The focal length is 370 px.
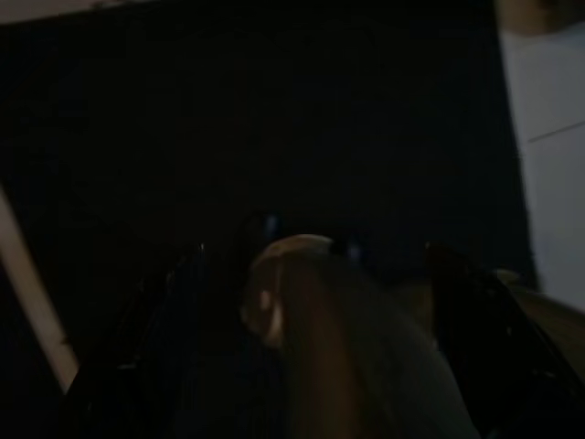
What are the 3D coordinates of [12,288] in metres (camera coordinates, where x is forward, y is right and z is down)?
(0.522, -0.410, 0.099)

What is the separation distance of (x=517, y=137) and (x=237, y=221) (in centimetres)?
57.2

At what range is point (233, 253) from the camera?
22.94 inches

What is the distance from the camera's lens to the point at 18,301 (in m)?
0.526

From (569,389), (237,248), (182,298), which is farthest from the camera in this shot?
(237,248)

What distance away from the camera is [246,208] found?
0.585 m

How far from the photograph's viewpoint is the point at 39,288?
532 mm

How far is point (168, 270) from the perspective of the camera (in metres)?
0.085

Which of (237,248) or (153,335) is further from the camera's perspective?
(237,248)

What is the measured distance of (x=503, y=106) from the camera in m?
0.698

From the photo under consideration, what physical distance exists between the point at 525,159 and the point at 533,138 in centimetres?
4.8

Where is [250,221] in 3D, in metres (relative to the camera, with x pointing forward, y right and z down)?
(0.585, -0.069, 0.002)

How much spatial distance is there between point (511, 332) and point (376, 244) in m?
0.583

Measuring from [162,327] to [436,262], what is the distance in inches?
2.88

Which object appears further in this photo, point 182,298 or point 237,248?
point 237,248

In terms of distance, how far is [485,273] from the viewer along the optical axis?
0.283ft

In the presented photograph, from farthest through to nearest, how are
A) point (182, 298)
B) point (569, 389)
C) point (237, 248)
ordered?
point (237, 248) > point (182, 298) > point (569, 389)

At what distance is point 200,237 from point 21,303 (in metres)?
0.275

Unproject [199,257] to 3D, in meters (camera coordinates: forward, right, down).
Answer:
(0.101, -0.026, 0.010)

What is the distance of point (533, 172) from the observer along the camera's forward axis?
2.403 ft

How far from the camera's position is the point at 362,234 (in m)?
0.637
